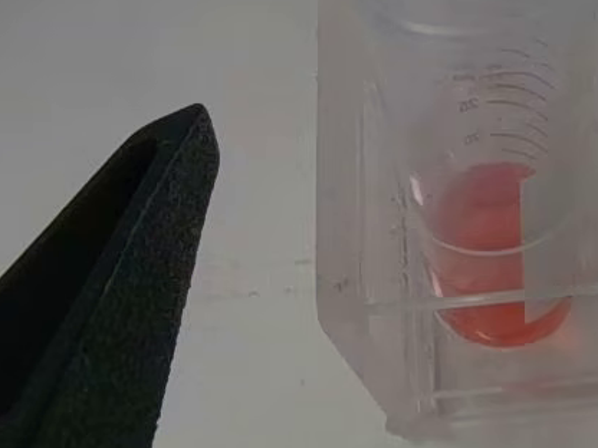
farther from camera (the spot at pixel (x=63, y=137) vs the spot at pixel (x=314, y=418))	the spot at pixel (x=63, y=137)
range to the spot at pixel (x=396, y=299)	21cm
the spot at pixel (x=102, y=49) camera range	26cm
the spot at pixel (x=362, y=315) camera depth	21cm
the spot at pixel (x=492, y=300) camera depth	18cm
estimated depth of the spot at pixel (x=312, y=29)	25cm
